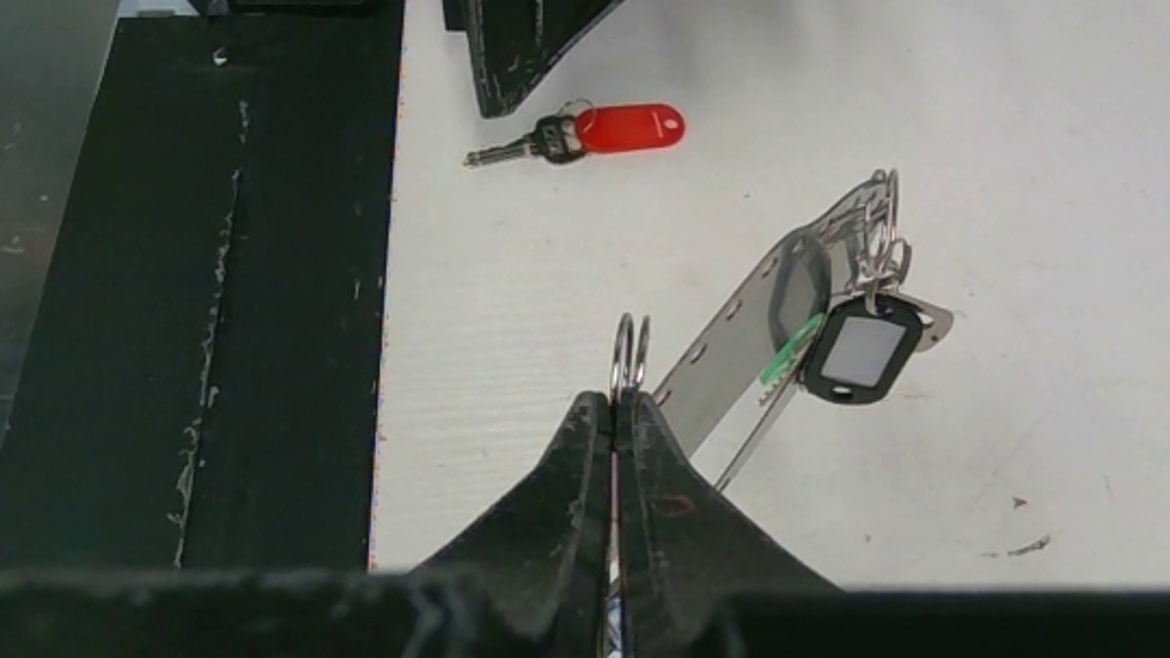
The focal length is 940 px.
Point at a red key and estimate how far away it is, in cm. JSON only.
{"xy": [619, 129], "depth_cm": 40.2}
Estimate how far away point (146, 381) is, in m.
0.338
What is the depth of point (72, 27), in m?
0.415
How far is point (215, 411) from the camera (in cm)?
33.5
